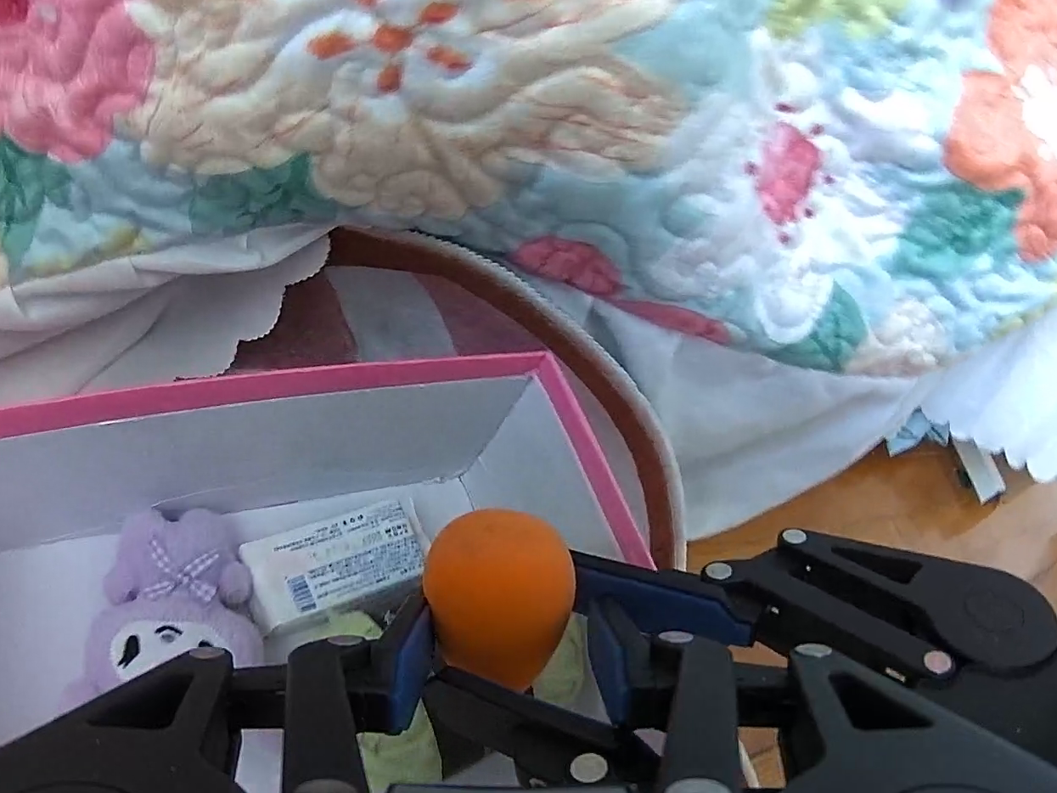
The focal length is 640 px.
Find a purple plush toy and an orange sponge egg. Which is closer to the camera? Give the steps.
Purple plush toy: pixel (178, 578), depth: about 22.7 cm
Orange sponge egg: pixel (499, 582), depth: about 14.6 cm
Depths: 14.6 < 22.7
Closer to the camera: orange sponge egg
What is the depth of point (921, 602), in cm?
13.1
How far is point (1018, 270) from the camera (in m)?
0.232
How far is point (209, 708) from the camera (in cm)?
7.5
